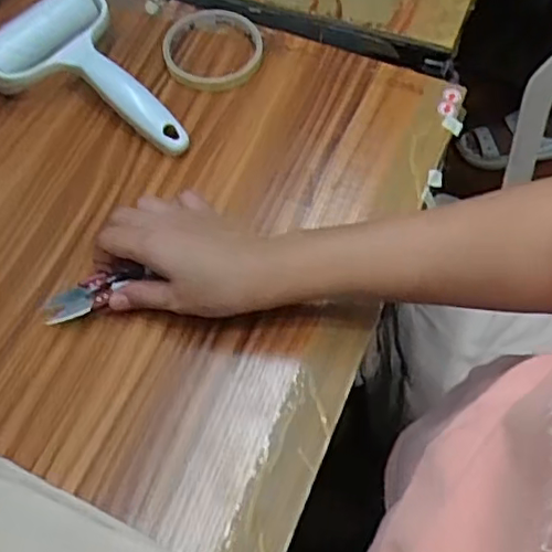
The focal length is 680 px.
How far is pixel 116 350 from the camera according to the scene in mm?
466

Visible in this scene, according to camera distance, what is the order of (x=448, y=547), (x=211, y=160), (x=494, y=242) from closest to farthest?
(x=448, y=547)
(x=494, y=242)
(x=211, y=160)

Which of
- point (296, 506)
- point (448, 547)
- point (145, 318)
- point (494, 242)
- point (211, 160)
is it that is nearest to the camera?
point (448, 547)

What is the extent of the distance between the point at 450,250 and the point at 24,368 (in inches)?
11.30

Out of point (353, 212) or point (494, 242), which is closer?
point (494, 242)

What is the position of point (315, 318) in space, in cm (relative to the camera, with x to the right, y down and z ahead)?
(2.7, 2.9, 47.1)

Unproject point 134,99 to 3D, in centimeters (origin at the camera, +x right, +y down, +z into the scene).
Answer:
(-11.1, -13.8, 52.5)

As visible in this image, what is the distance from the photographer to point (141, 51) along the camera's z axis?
2.029 feet

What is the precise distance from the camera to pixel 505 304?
0.39 meters

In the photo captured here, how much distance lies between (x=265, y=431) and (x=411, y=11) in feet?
1.24

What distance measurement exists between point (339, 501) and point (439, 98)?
82.6 centimetres

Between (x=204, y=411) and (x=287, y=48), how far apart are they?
12.83 inches

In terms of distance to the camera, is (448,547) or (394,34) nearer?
(448,547)

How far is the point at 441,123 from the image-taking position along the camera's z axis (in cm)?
54.8

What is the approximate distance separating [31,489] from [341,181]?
302 mm

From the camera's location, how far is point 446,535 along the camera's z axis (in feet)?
0.90

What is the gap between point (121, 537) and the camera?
38.9 cm

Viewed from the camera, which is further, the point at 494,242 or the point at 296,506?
the point at 296,506

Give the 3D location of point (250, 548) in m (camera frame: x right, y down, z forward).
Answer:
(-0.015, 0.160, 0.411)

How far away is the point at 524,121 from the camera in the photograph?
85.0cm

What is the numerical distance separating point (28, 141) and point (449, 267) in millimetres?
373

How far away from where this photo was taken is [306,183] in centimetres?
52.8

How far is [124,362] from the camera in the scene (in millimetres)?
463
